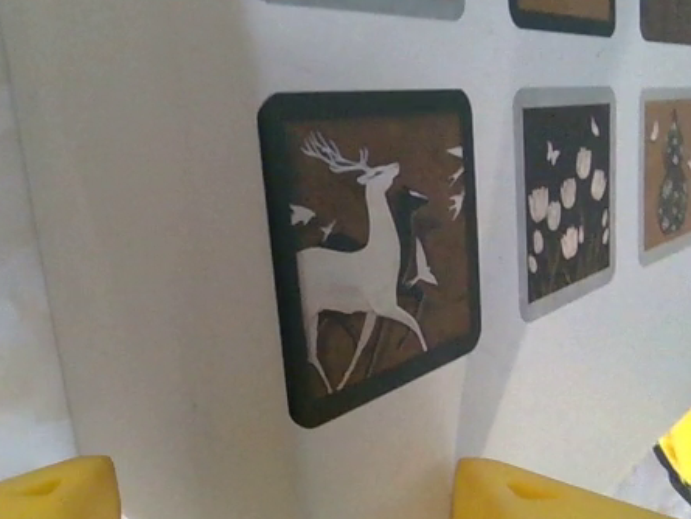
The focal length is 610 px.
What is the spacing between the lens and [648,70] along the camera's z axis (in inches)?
5.37

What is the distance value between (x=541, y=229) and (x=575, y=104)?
0.024 m

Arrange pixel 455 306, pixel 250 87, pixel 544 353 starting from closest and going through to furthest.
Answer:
pixel 250 87
pixel 455 306
pixel 544 353

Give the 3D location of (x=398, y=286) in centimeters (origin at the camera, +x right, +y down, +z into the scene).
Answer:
(0.7, 0.4, 8.1)

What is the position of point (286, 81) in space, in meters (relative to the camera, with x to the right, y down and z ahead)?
(-0.006, -0.019, 0.066)

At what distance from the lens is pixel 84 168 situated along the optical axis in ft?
0.319

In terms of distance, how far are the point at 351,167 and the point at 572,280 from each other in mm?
61

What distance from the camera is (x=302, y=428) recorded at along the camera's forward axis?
0.234 feet

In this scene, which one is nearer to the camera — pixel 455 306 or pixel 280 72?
pixel 280 72

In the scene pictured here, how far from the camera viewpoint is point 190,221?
76 millimetres

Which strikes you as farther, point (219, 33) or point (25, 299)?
point (25, 299)

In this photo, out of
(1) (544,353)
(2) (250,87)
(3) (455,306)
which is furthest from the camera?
(1) (544,353)

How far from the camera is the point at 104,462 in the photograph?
85mm

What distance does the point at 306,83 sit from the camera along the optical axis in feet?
0.224

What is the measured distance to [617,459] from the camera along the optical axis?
13.8 cm

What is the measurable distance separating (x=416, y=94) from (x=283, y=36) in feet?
0.074

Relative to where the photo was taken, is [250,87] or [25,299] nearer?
[250,87]

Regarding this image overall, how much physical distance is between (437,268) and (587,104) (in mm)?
52

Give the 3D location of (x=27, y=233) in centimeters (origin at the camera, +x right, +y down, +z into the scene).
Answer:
(-6.9, -0.6, 12.5)

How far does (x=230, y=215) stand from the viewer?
0.229 feet

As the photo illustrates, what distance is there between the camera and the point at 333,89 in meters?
0.071

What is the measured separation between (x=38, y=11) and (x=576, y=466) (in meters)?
0.131
